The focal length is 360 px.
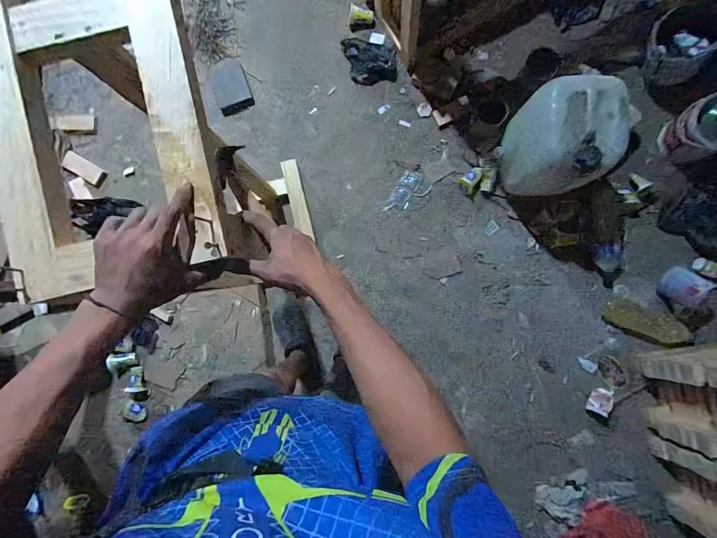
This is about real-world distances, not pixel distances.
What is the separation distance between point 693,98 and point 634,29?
351 mm

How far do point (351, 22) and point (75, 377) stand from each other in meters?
1.574

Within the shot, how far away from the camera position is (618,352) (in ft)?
4.180

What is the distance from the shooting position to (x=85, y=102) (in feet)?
4.746

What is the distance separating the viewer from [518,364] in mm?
1347

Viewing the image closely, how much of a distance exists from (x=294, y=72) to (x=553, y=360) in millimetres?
1549

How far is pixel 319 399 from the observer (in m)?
0.616

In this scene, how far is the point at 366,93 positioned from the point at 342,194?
1.402ft

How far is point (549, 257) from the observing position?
1.381 meters

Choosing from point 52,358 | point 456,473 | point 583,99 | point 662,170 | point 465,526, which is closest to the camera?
point 465,526

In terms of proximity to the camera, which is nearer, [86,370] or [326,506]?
[326,506]

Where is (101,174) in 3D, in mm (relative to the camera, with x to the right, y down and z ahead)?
(-1037, -382, 1438)

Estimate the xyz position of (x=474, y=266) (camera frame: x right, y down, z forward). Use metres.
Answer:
(0.463, -0.010, 1.417)

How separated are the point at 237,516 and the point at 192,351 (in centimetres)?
126.8

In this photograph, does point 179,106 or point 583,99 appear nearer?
point 179,106

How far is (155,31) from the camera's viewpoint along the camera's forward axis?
0.425 m

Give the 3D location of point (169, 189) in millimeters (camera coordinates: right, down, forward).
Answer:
(-222, -94, 419)

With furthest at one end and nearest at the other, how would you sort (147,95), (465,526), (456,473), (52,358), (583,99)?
(583,99)
(147,95)
(52,358)
(456,473)
(465,526)

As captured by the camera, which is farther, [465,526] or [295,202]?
[295,202]

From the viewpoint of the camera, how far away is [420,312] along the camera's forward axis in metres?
1.391

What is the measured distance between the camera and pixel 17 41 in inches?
17.01

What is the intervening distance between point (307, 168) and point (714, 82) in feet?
4.957

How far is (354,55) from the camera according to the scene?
57.20 inches
